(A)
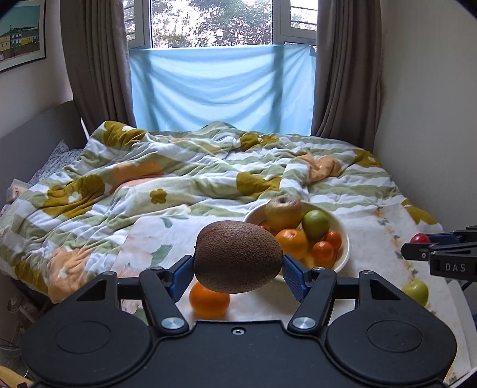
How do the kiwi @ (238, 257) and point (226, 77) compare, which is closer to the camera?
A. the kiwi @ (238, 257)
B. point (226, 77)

A. the kiwi @ (238, 257)

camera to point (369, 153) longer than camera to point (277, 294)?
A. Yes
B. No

A. Yes

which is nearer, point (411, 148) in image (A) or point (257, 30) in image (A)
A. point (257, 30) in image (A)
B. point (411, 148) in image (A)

B. point (411, 148) in image (A)

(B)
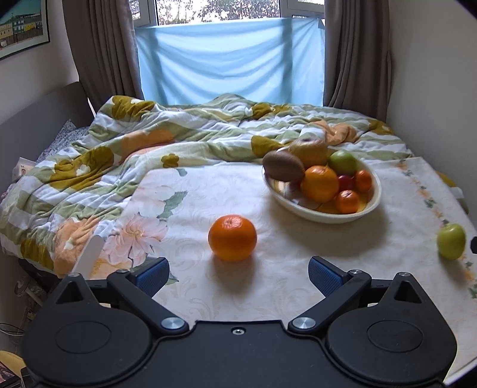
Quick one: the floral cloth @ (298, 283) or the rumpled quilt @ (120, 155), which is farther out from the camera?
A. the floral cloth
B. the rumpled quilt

B. the rumpled quilt

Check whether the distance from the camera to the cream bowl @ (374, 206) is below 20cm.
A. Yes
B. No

B. No

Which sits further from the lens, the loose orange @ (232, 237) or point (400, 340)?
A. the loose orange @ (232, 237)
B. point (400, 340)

A. the loose orange @ (232, 237)

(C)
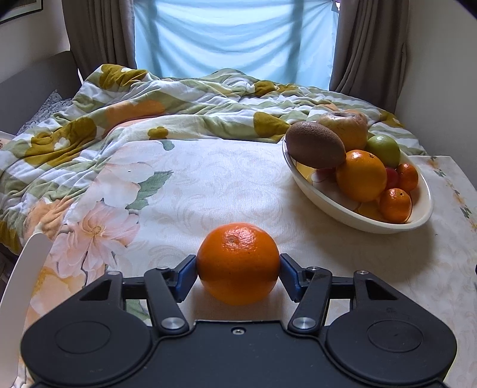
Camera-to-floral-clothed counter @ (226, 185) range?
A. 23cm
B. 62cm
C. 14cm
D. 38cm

A. 23cm

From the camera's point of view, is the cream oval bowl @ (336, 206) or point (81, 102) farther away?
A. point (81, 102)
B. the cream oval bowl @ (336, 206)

A. point (81, 102)

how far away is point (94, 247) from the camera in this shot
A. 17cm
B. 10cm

A. 17cm

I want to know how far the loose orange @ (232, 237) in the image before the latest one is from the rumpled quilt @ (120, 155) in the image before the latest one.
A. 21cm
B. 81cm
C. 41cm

B. 81cm

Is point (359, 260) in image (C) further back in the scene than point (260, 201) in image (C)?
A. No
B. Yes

A. No

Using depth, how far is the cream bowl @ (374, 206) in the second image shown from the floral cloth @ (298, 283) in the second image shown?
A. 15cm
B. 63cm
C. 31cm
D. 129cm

A. 15cm

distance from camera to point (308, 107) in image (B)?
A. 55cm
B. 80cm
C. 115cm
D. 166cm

C. 115cm

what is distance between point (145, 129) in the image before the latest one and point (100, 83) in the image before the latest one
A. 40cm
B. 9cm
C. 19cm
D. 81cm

D. 81cm

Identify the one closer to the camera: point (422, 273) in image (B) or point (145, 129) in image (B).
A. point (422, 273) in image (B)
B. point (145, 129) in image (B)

A. point (422, 273) in image (B)

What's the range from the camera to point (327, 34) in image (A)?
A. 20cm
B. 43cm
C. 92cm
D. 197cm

C. 92cm

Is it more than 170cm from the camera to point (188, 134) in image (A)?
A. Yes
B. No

B. No

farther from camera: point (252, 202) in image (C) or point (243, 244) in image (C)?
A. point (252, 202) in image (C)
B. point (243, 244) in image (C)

A. point (252, 202) in image (C)

